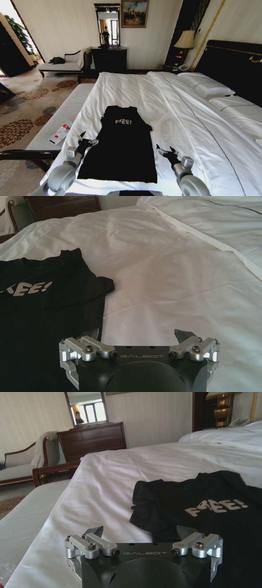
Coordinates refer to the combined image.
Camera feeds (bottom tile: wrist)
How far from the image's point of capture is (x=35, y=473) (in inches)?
59.36

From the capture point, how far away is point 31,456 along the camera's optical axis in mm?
3077

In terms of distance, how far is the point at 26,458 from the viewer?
10.098 ft

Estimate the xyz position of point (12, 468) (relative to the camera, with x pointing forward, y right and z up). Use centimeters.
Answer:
(276.3, -206.0, 41.0)

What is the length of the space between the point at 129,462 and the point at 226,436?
761 millimetres

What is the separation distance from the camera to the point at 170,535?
0.34 meters

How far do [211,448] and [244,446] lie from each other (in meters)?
0.18

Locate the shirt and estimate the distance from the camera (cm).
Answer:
(204, 515), 40.3 cm

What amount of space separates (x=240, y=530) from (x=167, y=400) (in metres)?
3.52

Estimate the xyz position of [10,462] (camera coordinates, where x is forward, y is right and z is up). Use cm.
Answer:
(307.8, -232.6, 56.7)

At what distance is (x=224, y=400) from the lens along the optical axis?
218.5cm

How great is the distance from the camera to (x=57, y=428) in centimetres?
310.5

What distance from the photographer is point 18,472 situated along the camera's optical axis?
2.63 m

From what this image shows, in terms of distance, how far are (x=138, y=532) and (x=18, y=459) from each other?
3545 millimetres

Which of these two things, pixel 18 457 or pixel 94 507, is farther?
pixel 18 457

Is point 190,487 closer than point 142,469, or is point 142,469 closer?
point 190,487

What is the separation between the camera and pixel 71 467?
1511 millimetres

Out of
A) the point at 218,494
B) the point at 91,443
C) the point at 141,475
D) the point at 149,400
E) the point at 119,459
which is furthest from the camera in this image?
the point at 149,400
